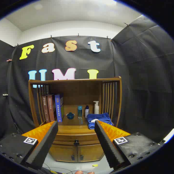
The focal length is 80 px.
The closed drawer near (75,137) has a depth from the camera of 15.7 inches.
In this image, the depth of the worktop near (75,127) is roughly 19.9 inches.
Of the surface at (91,128) and the small blue bowl near (70,115), the lower depth value goes to the surface at (91,128).
Between the surface at (73,133) and the surface at (122,62), the object deeper in the scene is the surface at (122,62).
The range from the camera to the surface at (110,73) is 49.5 inches.
